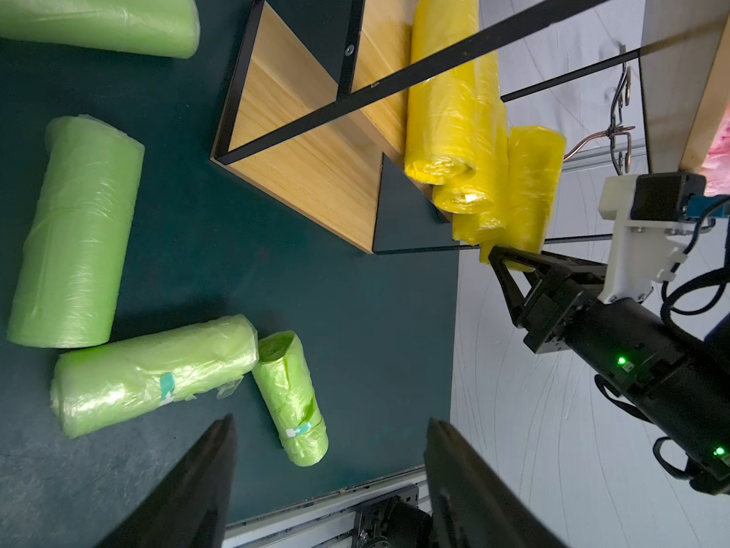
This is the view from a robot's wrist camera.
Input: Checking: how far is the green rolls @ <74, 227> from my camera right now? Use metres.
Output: 0.174
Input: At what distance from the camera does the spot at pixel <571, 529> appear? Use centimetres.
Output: 65.1
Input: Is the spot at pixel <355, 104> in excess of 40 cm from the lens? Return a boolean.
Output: False
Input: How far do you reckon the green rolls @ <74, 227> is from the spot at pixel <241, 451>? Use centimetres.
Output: 24.9
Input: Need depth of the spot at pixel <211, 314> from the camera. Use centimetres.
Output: 28.7
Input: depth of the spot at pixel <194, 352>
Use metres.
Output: 0.230
